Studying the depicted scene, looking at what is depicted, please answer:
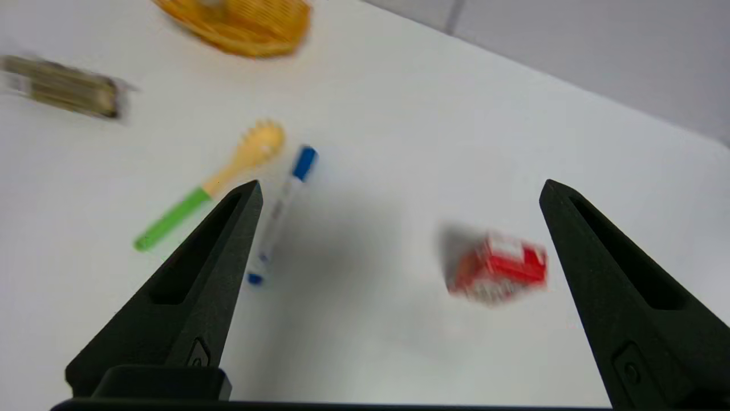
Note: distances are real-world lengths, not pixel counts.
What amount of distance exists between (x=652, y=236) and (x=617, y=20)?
238 millimetres

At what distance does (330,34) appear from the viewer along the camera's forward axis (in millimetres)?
474

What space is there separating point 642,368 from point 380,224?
1.001 feet

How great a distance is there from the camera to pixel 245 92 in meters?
0.42

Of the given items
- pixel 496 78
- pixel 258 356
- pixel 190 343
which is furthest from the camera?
pixel 496 78

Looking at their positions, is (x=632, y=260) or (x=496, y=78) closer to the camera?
(x=632, y=260)

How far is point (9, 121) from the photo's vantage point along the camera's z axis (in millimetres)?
374

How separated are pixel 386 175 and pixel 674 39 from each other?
0.34 metres

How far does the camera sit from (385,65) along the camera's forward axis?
462 mm

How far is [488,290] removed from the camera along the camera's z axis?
315 millimetres

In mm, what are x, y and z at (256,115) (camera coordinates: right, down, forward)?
(-124, -103, 412)

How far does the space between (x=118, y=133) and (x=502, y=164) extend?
1.366ft

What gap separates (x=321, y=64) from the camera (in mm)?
452

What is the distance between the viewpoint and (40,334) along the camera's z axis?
0.30 metres

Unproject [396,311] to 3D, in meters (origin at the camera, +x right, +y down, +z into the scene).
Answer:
(0.026, 0.095, 0.338)

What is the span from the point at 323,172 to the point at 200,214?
5.00 inches

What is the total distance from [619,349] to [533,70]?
1.597 feet

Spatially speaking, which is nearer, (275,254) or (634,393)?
(634,393)

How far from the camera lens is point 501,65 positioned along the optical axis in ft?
1.58

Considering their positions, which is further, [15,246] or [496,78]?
[496,78]

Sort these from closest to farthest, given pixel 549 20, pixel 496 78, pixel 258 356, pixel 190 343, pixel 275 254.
1. pixel 190 343
2. pixel 258 356
3. pixel 275 254
4. pixel 549 20
5. pixel 496 78

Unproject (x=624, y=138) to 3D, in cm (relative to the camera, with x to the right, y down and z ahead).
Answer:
(32.0, -8.6, 45.8)

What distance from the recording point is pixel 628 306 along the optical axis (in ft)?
0.25
